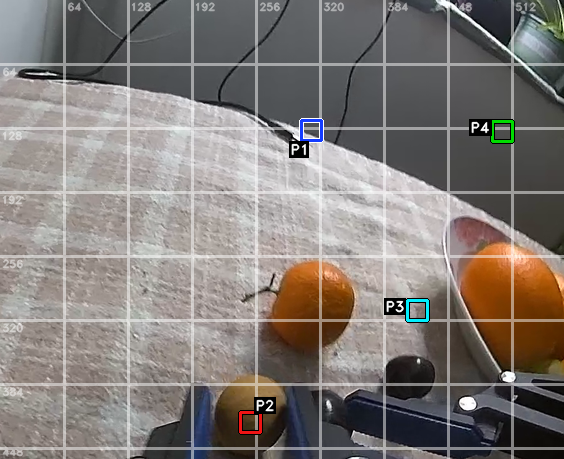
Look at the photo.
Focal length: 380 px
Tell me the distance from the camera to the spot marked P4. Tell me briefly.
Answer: 63.0 centimeters, roughly.
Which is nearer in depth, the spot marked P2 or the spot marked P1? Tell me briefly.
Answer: The spot marked P2 sits closer.
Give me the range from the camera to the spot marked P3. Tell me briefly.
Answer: Around 21.4 centimeters.
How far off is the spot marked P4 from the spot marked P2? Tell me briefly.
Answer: roughly 72.5 centimeters
